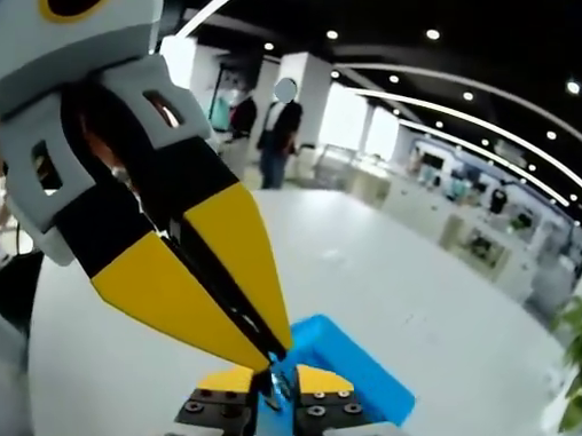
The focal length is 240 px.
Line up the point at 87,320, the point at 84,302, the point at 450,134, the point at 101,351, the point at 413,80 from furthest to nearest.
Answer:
the point at 450,134 > the point at 413,80 > the point at 84,302 > the point at 87,320 > the point at 101,351

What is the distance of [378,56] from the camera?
3.193m

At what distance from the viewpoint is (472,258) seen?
120.28 inches

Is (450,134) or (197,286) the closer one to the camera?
(197,286)

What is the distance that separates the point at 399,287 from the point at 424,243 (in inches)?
16.94

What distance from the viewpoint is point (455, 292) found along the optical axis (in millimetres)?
539

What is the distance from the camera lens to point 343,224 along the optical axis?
2.544ft

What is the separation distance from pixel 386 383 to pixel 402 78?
16.407 feet

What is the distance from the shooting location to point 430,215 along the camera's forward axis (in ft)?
7.409

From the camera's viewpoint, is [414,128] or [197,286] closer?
[197,286]

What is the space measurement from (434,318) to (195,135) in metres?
0.530

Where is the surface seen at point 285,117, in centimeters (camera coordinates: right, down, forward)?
(-4.1, -108.2, 244.8)

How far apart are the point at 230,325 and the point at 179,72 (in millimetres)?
4226

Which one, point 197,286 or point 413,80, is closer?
point 197,286

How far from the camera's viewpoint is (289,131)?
250.8 cm

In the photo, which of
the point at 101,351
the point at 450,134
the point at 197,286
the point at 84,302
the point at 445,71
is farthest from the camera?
the point at 450,134

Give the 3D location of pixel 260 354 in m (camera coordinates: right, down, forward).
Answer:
(-0.008, 0.038, 0.060)

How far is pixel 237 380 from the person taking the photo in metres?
0.076

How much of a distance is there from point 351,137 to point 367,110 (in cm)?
81.2

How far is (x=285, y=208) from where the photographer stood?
784 mm

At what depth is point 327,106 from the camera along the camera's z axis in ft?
14.209

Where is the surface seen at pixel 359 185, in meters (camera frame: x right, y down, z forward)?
(0.896, -0.433, 3.107)

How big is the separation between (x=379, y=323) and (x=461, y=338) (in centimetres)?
20.9
